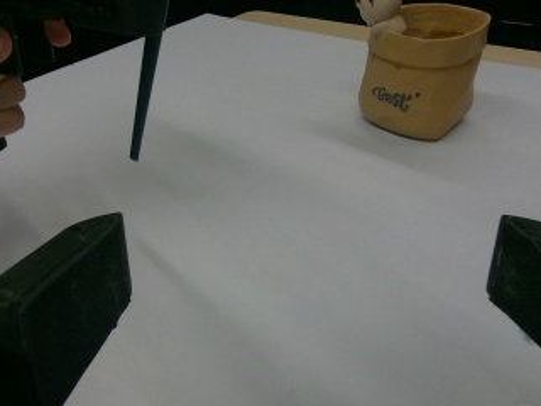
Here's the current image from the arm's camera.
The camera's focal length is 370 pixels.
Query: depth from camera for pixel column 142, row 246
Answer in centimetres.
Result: 23.6 cm.
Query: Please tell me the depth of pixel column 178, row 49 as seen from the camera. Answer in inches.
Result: 19.9 in.
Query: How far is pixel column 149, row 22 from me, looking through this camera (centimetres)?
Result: 16.8 cm.
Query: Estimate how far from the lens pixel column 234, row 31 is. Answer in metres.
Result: 0.536 m.
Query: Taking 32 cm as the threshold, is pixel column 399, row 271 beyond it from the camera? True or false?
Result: False.
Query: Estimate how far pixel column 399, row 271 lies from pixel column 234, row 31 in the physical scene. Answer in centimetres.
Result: 46.2 cm.
